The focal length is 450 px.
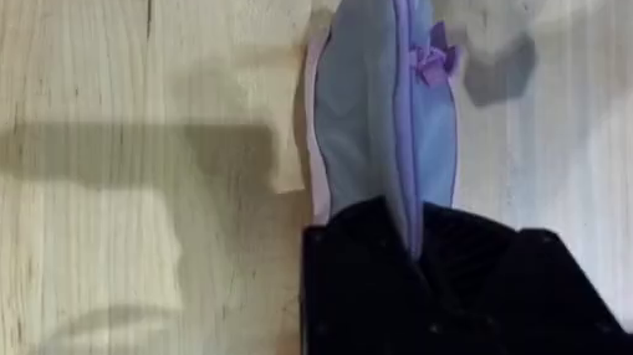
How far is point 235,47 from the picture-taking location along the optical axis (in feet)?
0.822

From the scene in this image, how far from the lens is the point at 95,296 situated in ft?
0.735

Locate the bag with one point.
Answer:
[389, 94]

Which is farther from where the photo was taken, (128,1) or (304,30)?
(304,30)

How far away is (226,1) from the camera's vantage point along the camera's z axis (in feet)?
0.820

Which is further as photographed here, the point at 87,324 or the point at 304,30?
the point at 304,30

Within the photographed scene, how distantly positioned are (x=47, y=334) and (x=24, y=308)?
1.7 centimetres

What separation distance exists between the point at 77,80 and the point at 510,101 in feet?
0.868

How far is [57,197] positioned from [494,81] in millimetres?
271

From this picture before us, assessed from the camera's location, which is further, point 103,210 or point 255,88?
point 255,88

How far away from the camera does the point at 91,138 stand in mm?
225

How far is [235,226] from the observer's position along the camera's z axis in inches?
9.76

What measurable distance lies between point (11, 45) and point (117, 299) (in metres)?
0.137

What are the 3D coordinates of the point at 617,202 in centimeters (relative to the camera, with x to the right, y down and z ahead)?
(21.4, 1.8, 33.6)

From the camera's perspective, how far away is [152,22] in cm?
23.7

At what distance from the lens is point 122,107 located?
0.231 meters

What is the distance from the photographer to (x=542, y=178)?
0.315 m

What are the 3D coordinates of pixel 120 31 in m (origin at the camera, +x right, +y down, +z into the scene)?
(-0.103, -0.076, 0.231)
